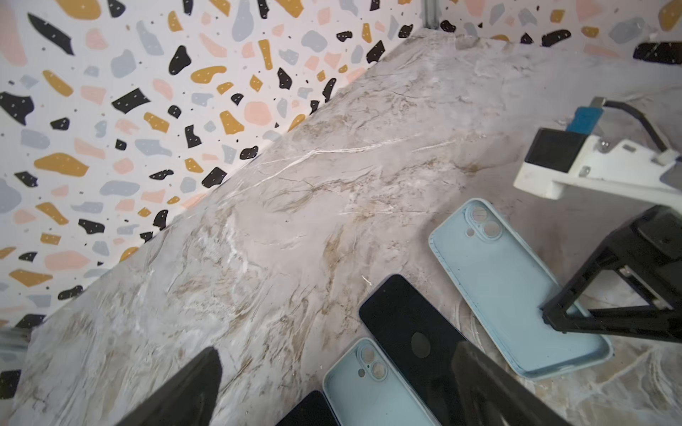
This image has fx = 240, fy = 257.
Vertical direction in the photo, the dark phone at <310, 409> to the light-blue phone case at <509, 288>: up.
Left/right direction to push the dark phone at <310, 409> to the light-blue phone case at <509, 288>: right.
